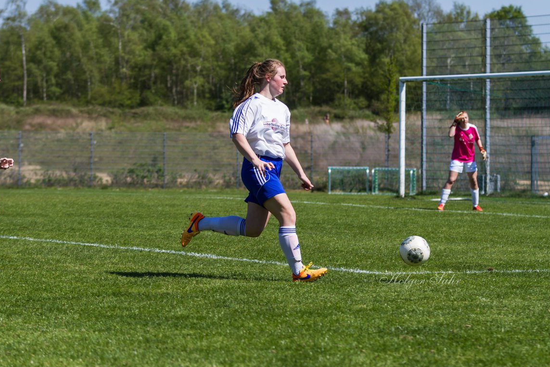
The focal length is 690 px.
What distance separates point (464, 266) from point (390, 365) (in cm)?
367

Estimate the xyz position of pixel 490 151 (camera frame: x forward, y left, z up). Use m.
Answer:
(20.75, -6.41, 0.95)

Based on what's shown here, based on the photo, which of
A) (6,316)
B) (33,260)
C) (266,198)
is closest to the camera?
(6,316)

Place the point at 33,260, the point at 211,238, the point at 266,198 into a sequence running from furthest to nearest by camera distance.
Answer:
the point at 211,238 → the point at 33,260 → the point at 266,198

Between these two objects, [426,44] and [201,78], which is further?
[201,78]

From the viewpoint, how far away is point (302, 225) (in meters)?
10.8

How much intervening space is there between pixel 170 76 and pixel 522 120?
61.6m

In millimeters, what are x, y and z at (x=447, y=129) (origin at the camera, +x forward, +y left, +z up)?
(20680, -5121, 1617)

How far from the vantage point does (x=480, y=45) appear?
20.9m

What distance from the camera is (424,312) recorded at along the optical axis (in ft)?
15.1

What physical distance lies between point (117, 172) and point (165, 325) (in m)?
24.6

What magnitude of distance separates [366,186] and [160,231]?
15837 millimetres

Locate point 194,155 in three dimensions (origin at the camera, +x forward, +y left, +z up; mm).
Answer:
(31598, 3667, 1274)

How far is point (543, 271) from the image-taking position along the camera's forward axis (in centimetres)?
648

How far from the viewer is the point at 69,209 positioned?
45.1 feet

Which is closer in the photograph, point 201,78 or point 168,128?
point 168,128

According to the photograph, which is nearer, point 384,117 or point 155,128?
point 384,117

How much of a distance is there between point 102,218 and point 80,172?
19.9 metres

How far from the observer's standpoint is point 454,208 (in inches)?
569

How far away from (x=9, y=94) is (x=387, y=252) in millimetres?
74892

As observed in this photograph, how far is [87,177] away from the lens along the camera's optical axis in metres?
27.8

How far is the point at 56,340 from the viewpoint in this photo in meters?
4.00

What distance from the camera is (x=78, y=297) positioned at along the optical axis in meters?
5.25
